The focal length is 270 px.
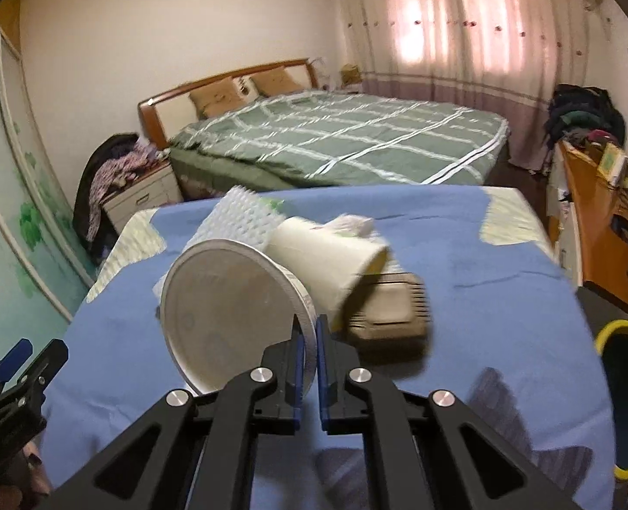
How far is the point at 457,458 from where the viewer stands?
0.042 metres

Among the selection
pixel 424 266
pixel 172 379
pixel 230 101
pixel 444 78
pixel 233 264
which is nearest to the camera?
pixel 233 264

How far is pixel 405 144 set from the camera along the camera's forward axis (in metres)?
1.000

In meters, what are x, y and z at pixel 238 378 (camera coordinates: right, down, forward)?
(-0.023, 0.038, 0.073)

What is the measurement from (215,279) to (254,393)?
80 millimetres

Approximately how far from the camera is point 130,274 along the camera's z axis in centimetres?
29.9

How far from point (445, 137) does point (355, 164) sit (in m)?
0.562

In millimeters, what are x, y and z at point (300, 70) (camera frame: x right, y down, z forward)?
(-139, -2005, 2389)

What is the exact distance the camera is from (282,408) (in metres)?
0.067

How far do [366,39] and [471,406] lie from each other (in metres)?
3.532

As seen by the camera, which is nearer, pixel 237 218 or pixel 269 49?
pixel 237 218

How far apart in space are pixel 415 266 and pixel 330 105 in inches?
81.96

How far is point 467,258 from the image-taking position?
0.237 meters

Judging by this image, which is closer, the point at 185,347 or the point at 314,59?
the point at 185,347

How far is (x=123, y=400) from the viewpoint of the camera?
0.167m

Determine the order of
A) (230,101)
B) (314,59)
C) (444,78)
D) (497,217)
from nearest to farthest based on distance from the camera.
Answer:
1. (497,217)
2. (230,101)
3. (444,78)
4. (314,59)

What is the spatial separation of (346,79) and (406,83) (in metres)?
0.843

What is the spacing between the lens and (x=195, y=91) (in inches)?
69.38

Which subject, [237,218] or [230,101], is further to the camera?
[230,101]

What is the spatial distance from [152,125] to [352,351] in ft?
7.556

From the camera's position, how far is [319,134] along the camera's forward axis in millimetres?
1266

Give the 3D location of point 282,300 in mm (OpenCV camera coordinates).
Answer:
(-16, 23, 133)

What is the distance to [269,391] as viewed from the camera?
0.073 m
